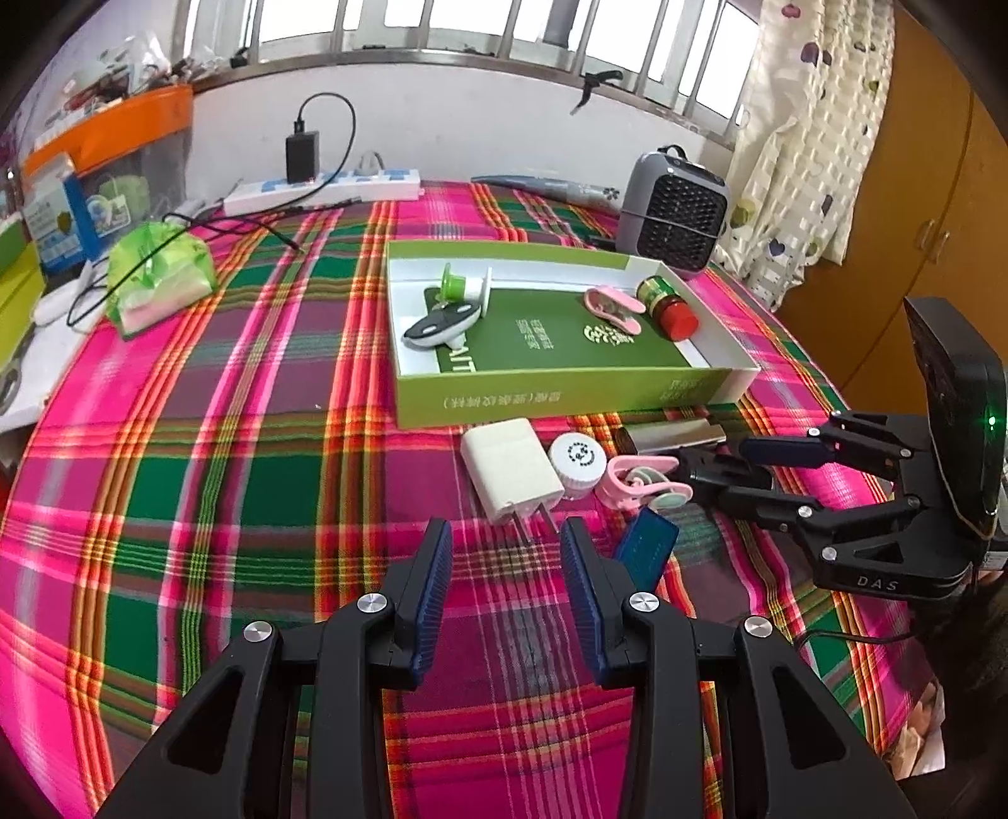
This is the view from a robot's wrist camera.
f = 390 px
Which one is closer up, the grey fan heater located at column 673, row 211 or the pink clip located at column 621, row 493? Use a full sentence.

Between the grey fan heater located at column 673, row 211 and the pink clip located at column 621, row 493, the one closer to the camera is the pink clip.

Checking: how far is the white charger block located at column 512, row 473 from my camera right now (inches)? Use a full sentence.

In this image, the depth of the white charger block located at column 512, row 473 is roughly 6.2in.

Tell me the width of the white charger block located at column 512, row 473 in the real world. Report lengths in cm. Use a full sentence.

Measured across, the white charger block located at column 512, row 473 comes to 3.3cm.

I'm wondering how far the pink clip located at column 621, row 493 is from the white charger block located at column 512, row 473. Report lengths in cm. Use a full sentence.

The white charger block located at column 512, row 473 and the pink clip located at column 621, row 493 sit about 5.0cm from each other.

